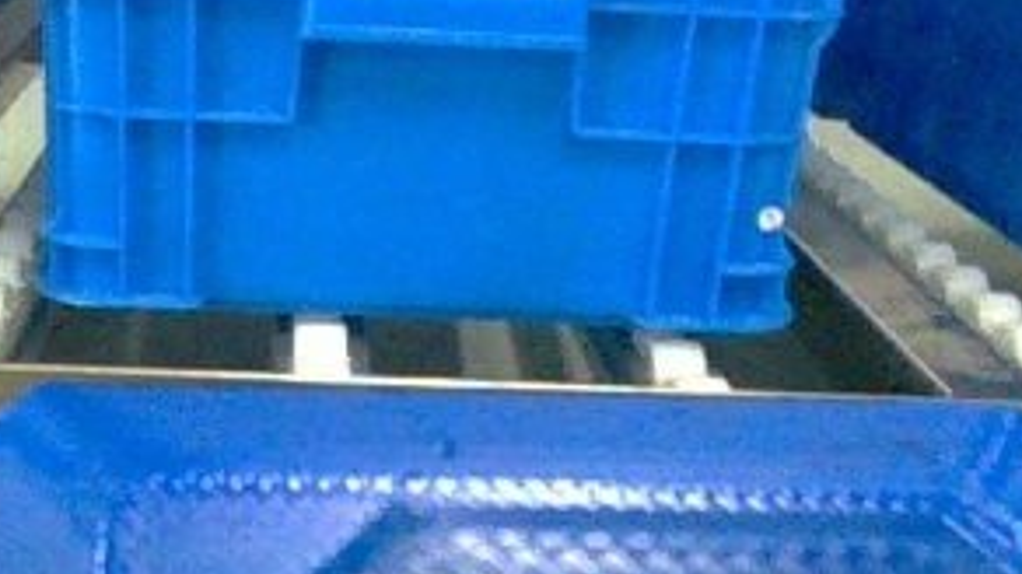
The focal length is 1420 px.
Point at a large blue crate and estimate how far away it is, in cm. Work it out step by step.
Location: (456, 82)
Edge pixels: (51, 68), (803, 98)
Size in pixels = √((803 - 51)² + (98 - 68)²) = 753 px
True size ≈ 28.6 cm
Depth = focal length · true size / size in pixels = 1420 · 28.6 / 753 = 53.9 cm
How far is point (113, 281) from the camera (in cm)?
56.1
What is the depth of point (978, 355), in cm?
56.4
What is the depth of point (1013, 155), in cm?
71.5
